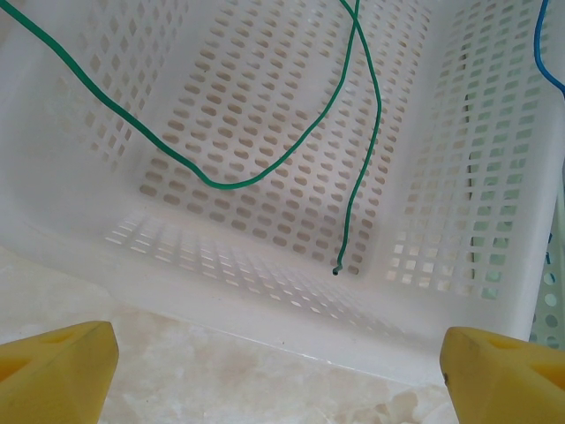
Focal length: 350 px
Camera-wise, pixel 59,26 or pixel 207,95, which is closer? It's pixel 59,26.
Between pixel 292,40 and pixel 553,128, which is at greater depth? Pixel 292,40 is farther.
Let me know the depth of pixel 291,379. 24.9cm or so.
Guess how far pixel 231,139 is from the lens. Around 24.4cm.
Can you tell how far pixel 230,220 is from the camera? It's 24.0cm away.
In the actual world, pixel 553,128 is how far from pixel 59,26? They're about 25.9cm apart.
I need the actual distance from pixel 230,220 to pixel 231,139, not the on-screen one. About 5.7cm, straight-line.
